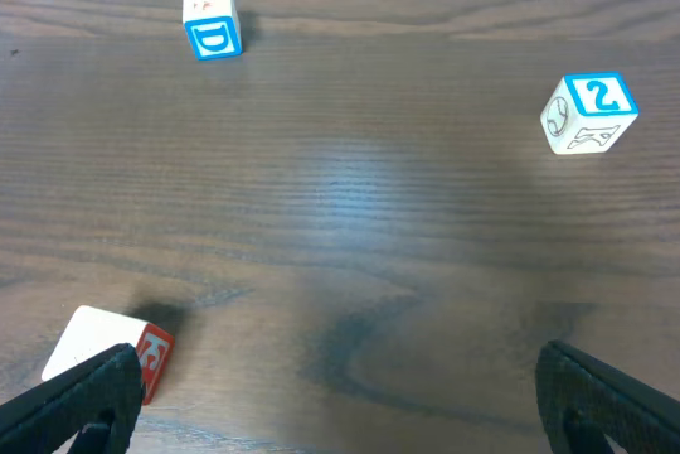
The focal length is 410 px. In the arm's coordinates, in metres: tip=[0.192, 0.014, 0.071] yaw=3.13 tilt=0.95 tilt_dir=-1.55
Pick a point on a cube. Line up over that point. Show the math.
Cube: at (589, 114)
Spot straight below the gripper: (341, 410)
Error right in the image: about 0.123 m
Error up in the image: about 0.130 m
Image right, in the arm's axes = (cos(yaw), sin(yaw)) = (cos(3.13), sin(3.13)) = (-1.000, 0.012)
Image up, in the arm's axes = (-sin(yaw), cos(yaw)) = (-0.012, -1.000)
Move = error right * image right + error up * image up = 0.123 * (-1.000, 0.012) + 0.130 * (-0.012, -1.000) = (-0.125, -0.129) m
Target = tip + move = (0.192, 0.014) + (-0.125, -0.129) = (0.067, -0.115) m
Distance to move = sqrt((-0.125)^2 + (-0.129)^2) = 0.180 m
Lined up already (within 0.02 m)? 0.180 >= 0.02, so no
